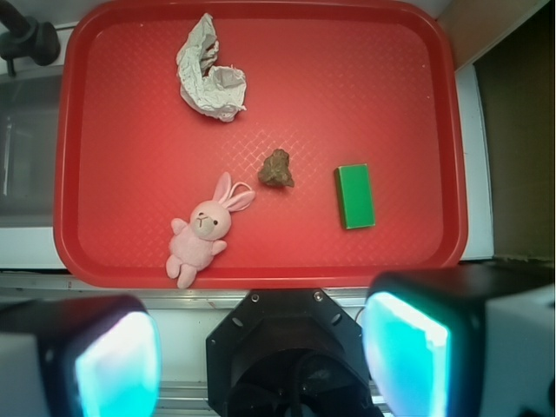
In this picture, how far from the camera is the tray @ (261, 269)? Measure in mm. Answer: 279 mm.
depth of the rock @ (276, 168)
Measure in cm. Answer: 25.9 cm.
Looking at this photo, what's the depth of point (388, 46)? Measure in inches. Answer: 11.8 in.
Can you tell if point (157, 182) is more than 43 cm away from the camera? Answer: No.
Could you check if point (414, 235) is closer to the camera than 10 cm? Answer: No.
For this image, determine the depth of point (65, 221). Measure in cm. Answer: 26.6 cm.
